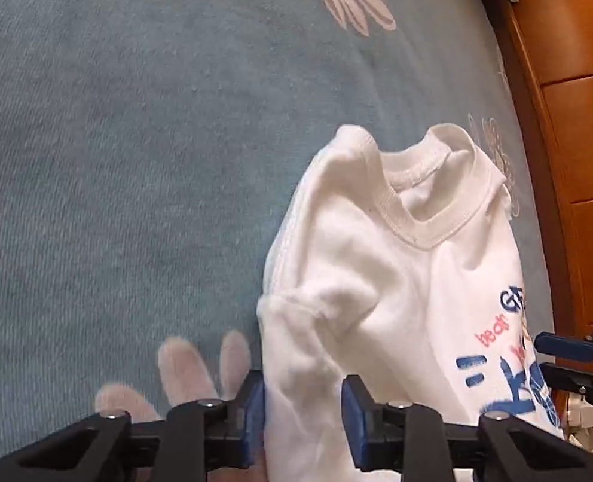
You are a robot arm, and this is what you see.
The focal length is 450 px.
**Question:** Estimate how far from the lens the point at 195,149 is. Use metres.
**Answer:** Around 0.149 metres.

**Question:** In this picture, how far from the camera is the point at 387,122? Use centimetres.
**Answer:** 27.7 centimetres from the camera.

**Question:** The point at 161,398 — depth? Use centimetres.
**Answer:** Approximately 12.1 centimetres.

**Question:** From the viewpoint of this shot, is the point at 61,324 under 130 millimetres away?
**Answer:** yes

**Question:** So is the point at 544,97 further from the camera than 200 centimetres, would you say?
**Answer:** no

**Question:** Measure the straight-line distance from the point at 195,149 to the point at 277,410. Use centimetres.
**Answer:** 9.2 centimetres

